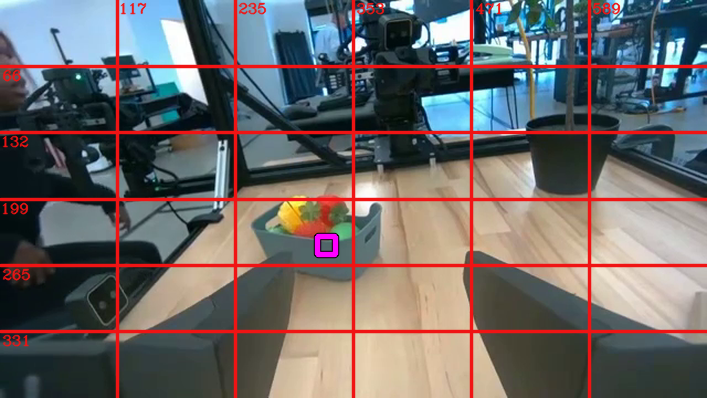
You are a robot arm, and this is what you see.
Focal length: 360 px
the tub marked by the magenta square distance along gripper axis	249 millimetres
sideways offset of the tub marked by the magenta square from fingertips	Left by 37 millimetres
